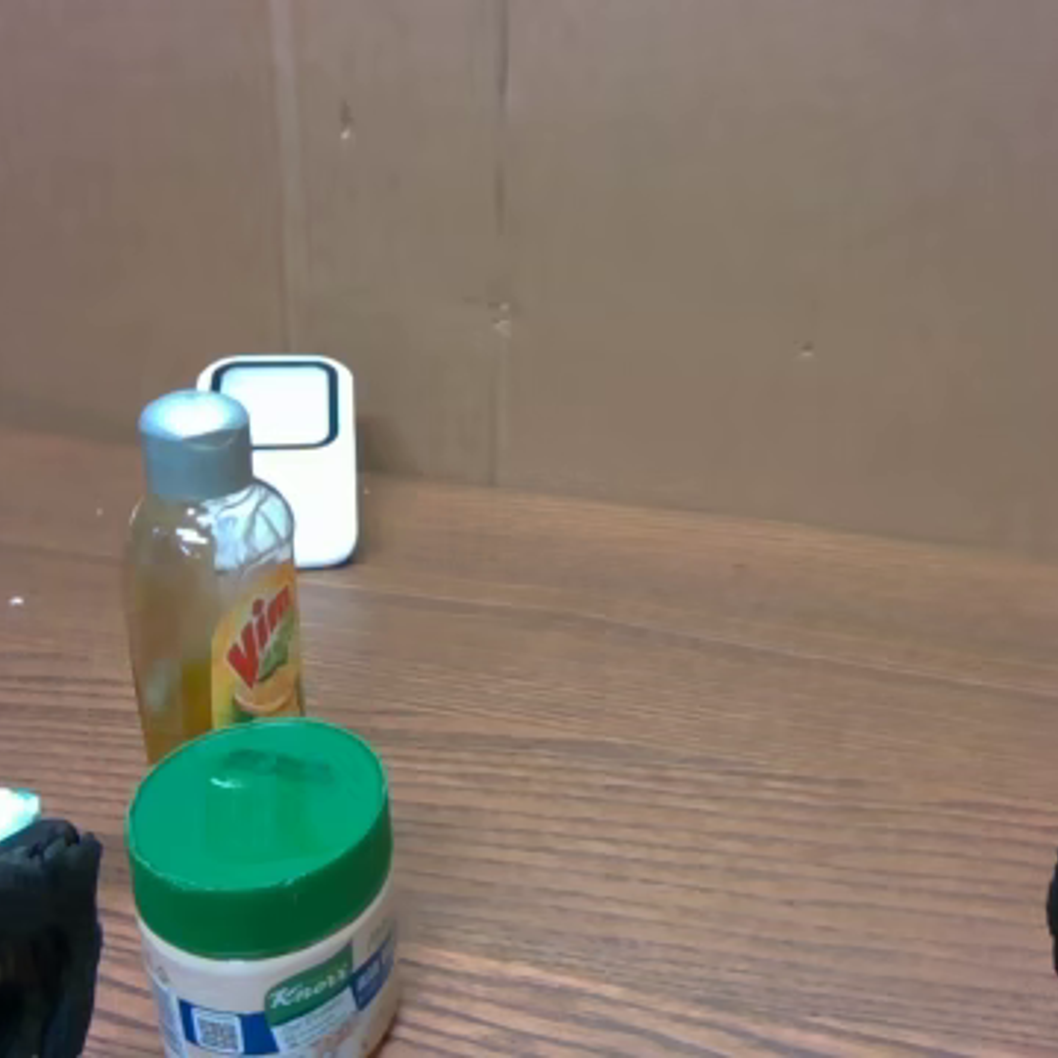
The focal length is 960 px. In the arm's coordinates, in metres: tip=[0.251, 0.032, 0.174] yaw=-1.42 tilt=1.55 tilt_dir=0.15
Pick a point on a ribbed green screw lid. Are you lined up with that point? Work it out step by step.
Ribbed green screw lid: at (263, 803)
Where the gripper would land if lowered vertically: below the image
Gap right in the image ≈ -0.082 m
Gap up in the image ≈ 0.119 m
Image right, in the arm's axes = (cos(yaw), sin(yaw)) = (cos(-1.42), sin(-1.42)) = (0.150, -0.989)
Image up, in the arm's axes = (-sin(yaw), cos(yaw)) = (0.989, 0.150)
Move = gap right * image right + gap up * image up = -0.082 * (0.150, -0.989) + 0.119 * (0.989, 0.150) = (0.105, 0.099) m
Target = tip + move = (0.251, 0.032) + (0.105, 0.099) = (0.356, 0.131) m
Distance to move = sqrt(0.105^2 + 0.099^2) = 0.144 m
Lined up (within 0.02 m)? 0.144 >= 0.02, so no
